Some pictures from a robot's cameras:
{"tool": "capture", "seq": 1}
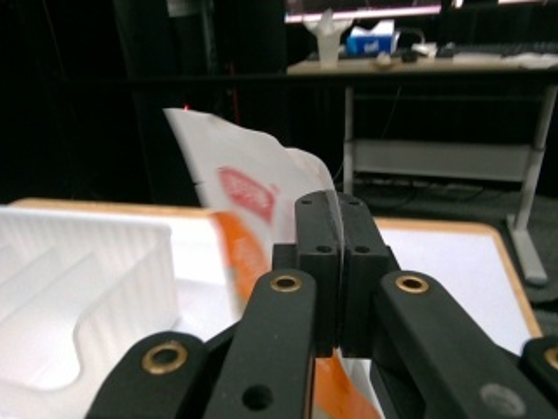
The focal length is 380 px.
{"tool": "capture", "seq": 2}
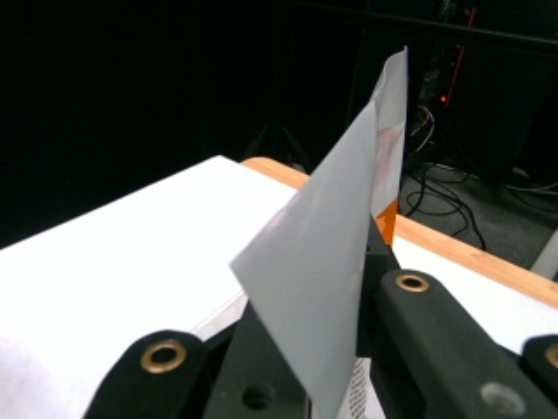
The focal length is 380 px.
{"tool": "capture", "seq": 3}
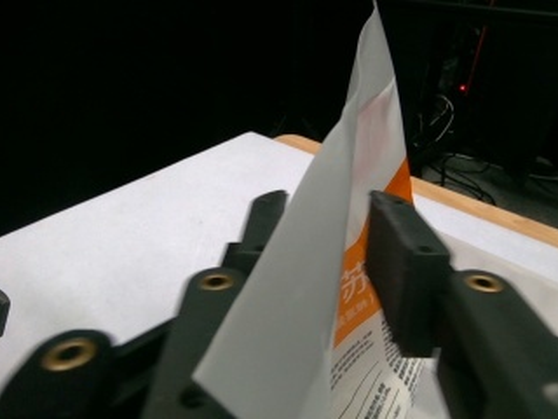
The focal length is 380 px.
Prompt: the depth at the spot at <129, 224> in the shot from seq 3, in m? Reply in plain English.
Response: Roughly 0.36 m.

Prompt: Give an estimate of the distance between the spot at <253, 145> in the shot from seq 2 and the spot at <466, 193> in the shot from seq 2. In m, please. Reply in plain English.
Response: Estimated: 1.00 m.

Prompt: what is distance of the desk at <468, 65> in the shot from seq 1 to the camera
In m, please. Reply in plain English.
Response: Estimated at 1.04 m.

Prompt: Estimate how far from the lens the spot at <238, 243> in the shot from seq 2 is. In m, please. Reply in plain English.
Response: About 0.38 m from the camera.

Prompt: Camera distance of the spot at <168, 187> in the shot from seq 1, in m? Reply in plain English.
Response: Estimated at 1.66 m.

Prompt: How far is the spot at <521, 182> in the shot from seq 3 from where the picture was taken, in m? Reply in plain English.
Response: Maybe 1.39 m.

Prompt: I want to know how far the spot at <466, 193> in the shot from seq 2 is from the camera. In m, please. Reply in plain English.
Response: I'd say 1.69 m.

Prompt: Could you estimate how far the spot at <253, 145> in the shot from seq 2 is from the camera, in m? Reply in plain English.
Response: The camera is 1.41 m from the spot at <253, 145> in the shot from seq 2.

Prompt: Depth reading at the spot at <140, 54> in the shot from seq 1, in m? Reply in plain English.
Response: It's 1.47 m away.

